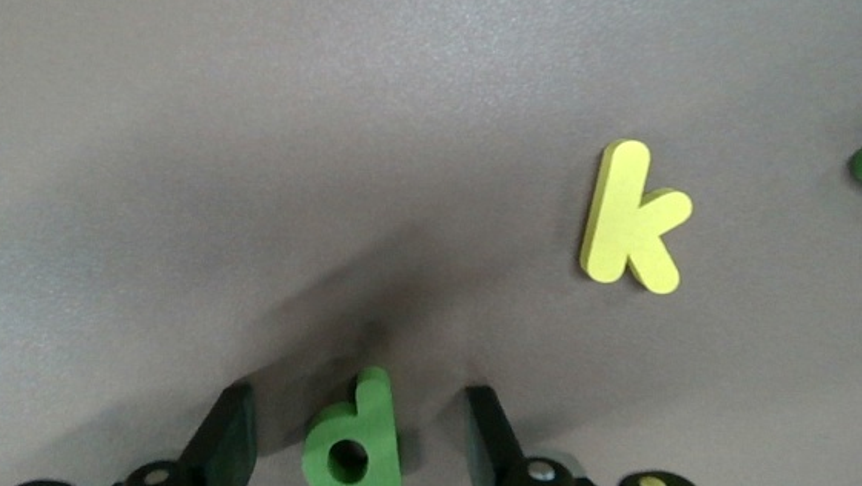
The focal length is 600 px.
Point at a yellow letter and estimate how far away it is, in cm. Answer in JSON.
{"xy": [629, 222], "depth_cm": 13.7}
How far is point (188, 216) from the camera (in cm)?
14.6
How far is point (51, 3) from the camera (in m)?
0.14
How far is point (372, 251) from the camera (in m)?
0.15
